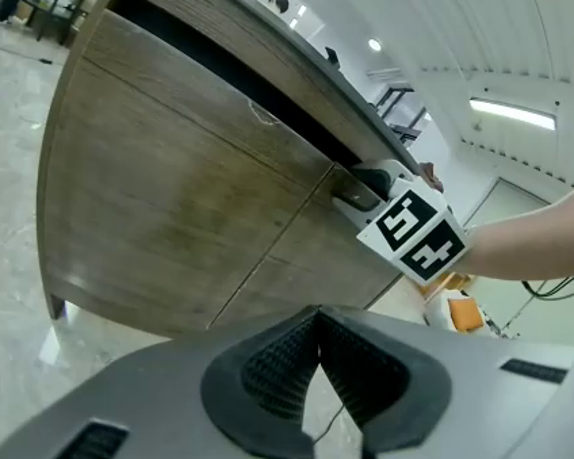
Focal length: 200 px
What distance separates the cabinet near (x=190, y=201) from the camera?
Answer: roughly 11 inches
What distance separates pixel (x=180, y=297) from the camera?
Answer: roughly 15 inches
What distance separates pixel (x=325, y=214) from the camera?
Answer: roughly 13 inches
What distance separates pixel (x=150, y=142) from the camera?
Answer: roughly 9 inches
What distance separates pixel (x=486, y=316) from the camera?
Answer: roughly 87 inches
